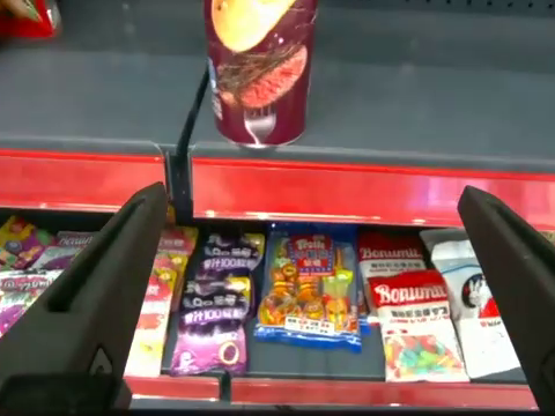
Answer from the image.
Operator: From this vantage point, how far off is the maroon can located at column 260, row 69? I need it in centimetres.
Robot: 21.0 centimeters
Operator: how far is point column 117, row 267 from point column 422, row 54 in real life
I need it in centimetres.
Robot: 36.6 centimeters
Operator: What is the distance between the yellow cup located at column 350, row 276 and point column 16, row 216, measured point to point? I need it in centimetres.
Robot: no yellow cup in this image
